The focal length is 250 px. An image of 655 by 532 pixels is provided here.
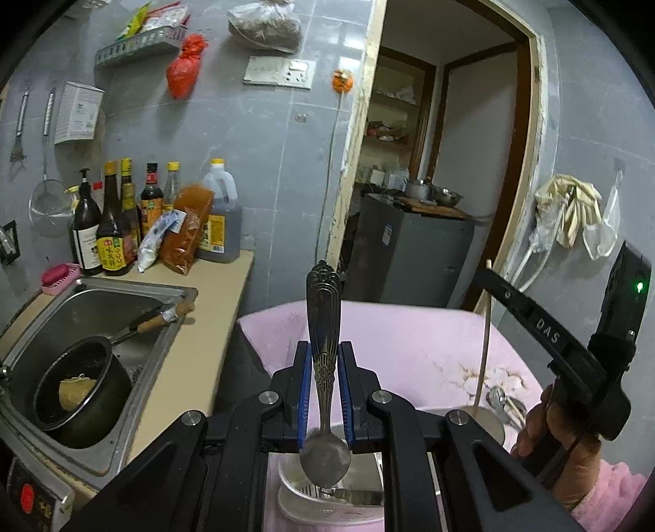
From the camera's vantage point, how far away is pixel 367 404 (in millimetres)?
77

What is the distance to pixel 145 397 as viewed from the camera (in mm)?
236

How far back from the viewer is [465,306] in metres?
1.053

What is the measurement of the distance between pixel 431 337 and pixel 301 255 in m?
0.426

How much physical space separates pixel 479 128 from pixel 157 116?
1.594 m

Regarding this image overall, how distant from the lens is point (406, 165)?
1.823m

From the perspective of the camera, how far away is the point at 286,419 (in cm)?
7.3

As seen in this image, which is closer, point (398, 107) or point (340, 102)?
point (340, 102)

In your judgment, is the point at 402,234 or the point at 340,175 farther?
the point at 402,234

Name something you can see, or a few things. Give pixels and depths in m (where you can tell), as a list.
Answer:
- beige counter (213, 295): 0.472 m
- white utensil holder (328, 499)
- round metal lid (483, 422)
- dark ornate metal spoon (324, 327): 0.115 m
- steel sink (98, 303)
- open doorway (430, 184): 1.326 m

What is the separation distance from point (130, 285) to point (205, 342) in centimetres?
26.7

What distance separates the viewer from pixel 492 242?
0.892 meters

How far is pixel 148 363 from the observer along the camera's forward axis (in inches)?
11.21

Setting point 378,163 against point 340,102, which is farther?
point 378,163

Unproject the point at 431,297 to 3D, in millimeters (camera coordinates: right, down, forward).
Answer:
(617, 71, 1348)

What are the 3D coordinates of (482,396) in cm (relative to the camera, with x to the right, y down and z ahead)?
(27.7, 19.4, 34.4)

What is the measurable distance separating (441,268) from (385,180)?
94.3 centimetres

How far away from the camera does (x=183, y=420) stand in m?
0.062
